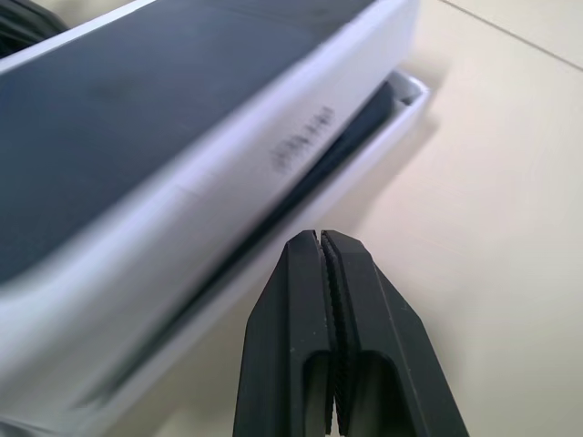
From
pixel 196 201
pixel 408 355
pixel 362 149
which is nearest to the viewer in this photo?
pixel 408 355

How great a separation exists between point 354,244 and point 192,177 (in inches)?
1.55

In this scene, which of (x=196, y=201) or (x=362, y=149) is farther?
(x=362, y=149)

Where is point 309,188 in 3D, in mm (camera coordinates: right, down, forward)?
(7, -9, 113)

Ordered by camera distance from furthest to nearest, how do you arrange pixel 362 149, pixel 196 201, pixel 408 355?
pixel 362 149
pixel 196 201
pixel 408 355

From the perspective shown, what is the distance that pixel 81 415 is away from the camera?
79 millimetres

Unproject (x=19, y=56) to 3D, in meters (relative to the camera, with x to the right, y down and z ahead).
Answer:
(-0.084, -0.051, 0.112)

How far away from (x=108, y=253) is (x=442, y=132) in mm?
134

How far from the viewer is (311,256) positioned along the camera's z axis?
2.99 inches

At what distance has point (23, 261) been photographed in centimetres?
6.6

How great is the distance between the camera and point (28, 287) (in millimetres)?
64

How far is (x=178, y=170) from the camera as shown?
8.1 centimetres

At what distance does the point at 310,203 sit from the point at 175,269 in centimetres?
4.5

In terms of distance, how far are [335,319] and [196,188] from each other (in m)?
0.041

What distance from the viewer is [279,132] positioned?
95 mm

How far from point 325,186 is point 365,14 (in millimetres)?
60

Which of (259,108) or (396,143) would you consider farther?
(396,143)

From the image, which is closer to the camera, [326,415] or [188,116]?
[326,415]

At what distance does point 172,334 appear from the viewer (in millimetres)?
89

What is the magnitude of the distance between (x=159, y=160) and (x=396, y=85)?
104 mm

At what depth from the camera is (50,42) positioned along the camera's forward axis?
0.393ft

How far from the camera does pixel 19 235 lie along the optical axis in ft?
0.229

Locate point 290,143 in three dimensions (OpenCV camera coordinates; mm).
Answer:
(1, -21, 101)
